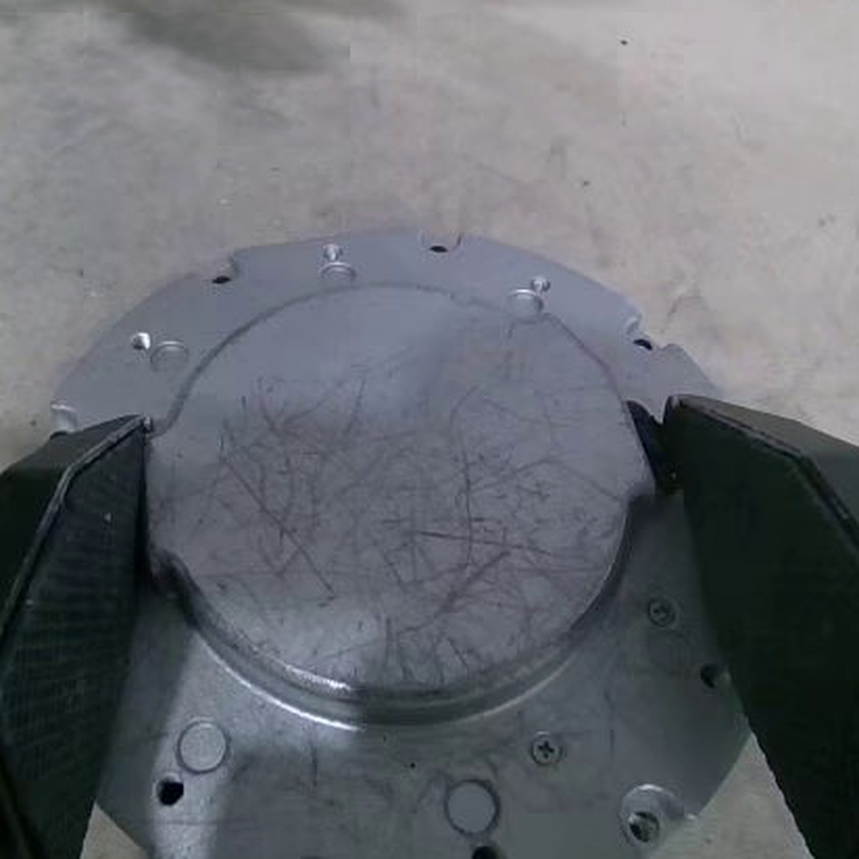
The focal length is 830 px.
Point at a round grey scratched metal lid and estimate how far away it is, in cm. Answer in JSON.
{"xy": [426, 659], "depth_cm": 8.3}
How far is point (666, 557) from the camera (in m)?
0.095
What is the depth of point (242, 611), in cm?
8.6
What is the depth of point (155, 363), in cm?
11.4
